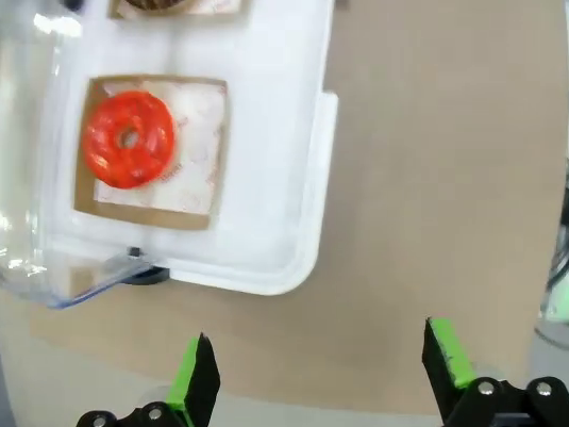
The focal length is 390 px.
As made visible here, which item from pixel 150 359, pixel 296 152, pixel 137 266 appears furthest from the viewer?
pixel 150 359

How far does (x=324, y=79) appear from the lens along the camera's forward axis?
0.334m

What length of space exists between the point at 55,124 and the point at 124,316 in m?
0.219

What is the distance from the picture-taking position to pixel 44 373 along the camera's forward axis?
1.394m

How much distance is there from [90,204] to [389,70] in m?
0.310

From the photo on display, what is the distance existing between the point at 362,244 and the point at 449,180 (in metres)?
0.100

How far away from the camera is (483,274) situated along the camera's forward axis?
336 millimetres

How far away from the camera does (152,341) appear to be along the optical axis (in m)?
0.375

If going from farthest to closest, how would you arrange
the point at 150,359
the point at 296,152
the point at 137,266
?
the point at 150,359 → the point at 296,152 → the point at 137,266

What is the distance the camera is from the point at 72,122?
354 millimetres

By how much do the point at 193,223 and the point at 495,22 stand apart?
13.99 inches

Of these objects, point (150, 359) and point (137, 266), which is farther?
point (150, 359)

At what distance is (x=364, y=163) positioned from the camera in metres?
0.337

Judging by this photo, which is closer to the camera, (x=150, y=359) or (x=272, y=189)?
(x=272, y=189)

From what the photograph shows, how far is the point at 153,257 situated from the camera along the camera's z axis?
338mm

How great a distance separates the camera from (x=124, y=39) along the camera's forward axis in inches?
13.49

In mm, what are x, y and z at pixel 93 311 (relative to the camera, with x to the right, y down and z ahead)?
(-210, 106, 377)

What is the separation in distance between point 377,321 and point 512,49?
0.302 meters

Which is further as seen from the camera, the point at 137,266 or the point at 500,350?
the point at 500,350

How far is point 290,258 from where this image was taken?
1.103 ft

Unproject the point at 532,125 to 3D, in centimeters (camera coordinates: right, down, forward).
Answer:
(24.3, -8.8, 31.7)

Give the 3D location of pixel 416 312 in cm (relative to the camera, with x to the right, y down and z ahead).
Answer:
(12.6, 9.4, 34.5)

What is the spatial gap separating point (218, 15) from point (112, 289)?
296 millimetres
